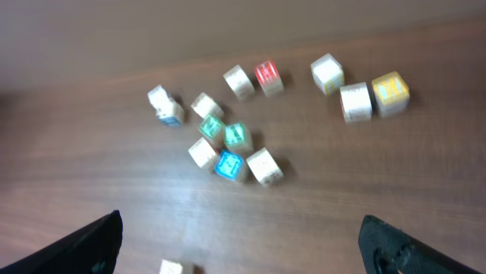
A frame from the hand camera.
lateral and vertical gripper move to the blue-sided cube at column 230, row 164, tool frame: Left 1.5 centimetres, then down 9.5 centimetres.
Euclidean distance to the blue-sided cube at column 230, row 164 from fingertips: 22.8 centimetres.
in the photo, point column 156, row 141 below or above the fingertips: Above.
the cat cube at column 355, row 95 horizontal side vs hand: Right.
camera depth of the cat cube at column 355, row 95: 29.9 centimetres.
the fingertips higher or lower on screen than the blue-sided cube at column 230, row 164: Lower.
